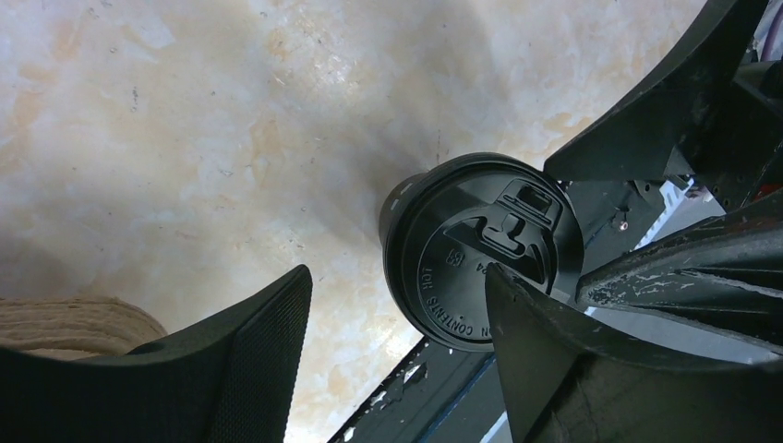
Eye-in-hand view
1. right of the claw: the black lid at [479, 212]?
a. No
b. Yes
b
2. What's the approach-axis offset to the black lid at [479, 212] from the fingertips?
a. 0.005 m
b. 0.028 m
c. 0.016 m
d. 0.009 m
b
